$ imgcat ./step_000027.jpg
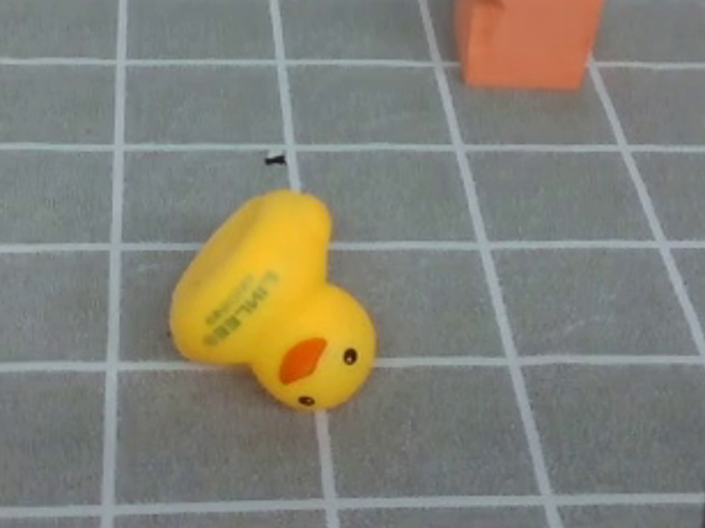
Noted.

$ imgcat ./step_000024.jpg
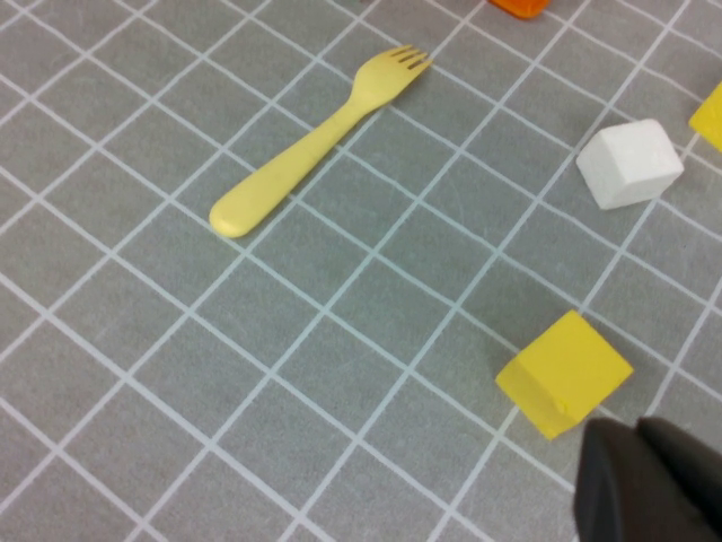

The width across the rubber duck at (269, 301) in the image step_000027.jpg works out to 4.5 cm.
